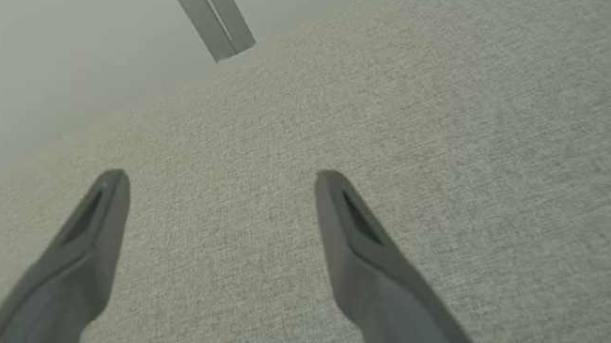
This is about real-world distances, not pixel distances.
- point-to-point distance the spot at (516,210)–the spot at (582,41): 4.4 inches
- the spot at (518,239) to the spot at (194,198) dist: 6.8 inches
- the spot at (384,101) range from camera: 11.2 inches
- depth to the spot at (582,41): 10.3 inches
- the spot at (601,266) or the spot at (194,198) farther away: the spot at (194,198)
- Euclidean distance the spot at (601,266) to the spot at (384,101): 5.3 inches
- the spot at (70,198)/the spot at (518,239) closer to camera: the spot at (518,239)
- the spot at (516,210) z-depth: 8.2 inches
